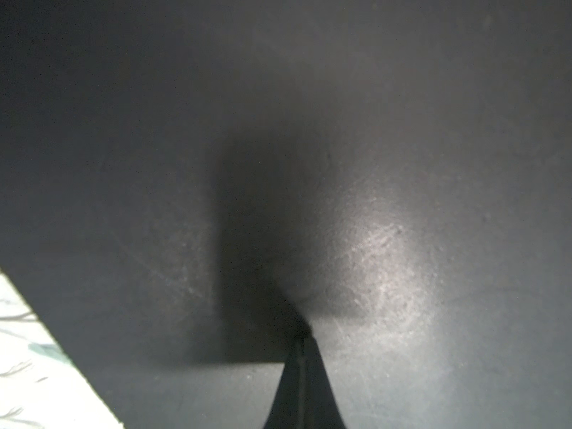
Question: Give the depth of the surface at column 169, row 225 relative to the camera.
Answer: 8.0 centimetres

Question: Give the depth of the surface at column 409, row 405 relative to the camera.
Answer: 10.6 centimetres

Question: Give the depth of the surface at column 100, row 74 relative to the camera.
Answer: 6.7 centimetres

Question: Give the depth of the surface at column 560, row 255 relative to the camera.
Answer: 8.4 centimetres

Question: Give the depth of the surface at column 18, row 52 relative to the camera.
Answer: 6.6 centimetres

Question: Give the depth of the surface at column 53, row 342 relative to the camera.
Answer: 9.3 centimetres

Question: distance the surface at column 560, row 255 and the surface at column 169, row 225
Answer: 14.1 centimetres

